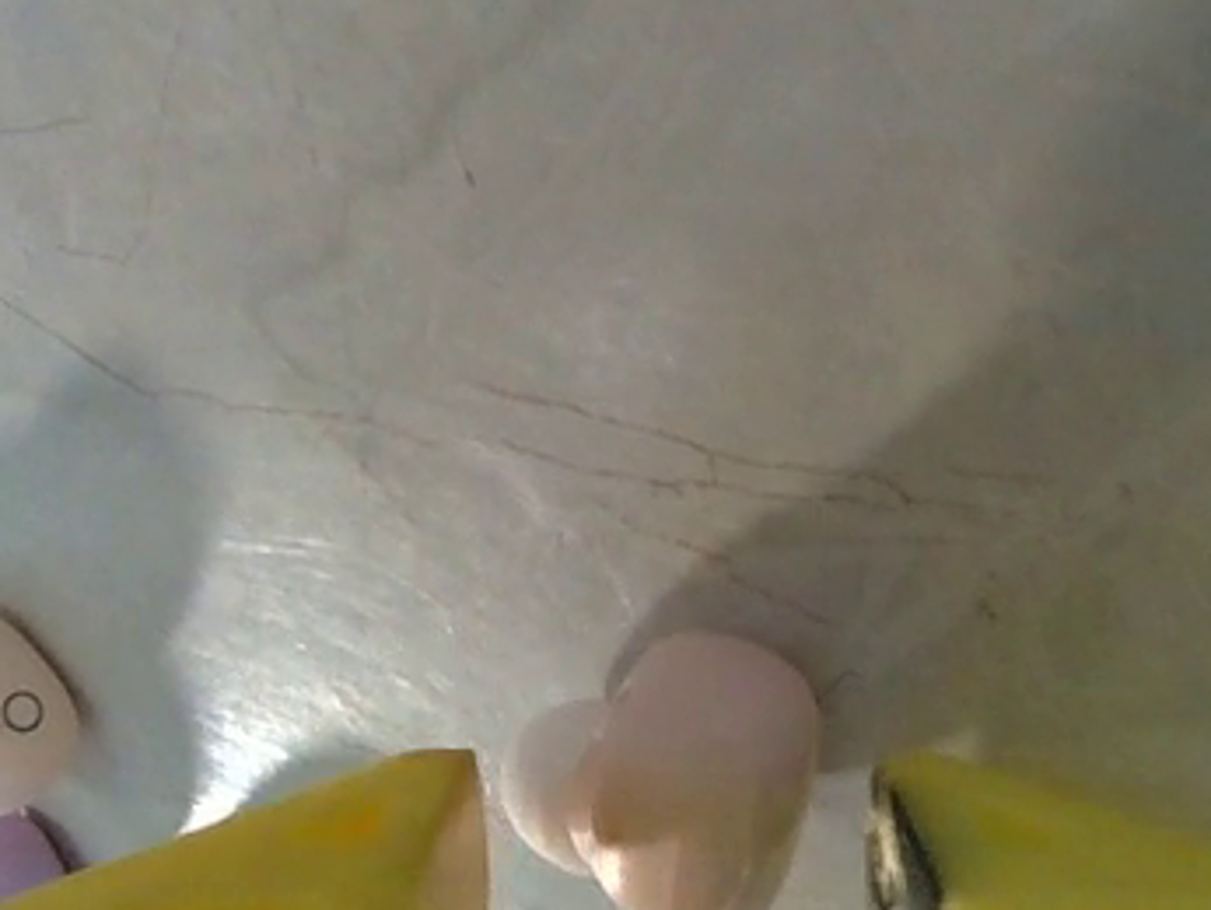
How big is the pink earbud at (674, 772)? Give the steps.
Actual span ~ 1.9 cm
Opposite edges: (600, 888), (757, 644)
Apparent span = sqrt((757 - 600)**2 + (888 - 644)**2) = 290 px
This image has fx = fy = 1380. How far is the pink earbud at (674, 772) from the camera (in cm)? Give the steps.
Depth = focal length * actual span / apparent span = 1380 * 1.9 / 290 = 9.0 cm
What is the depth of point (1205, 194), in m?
0.069
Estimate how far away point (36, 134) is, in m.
0.109
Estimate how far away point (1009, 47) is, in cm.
7.1
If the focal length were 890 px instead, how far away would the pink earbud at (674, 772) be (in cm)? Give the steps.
Depth = focal length * actual span / apparent span = 890 * 1.9 / 290 = 5.8 cm
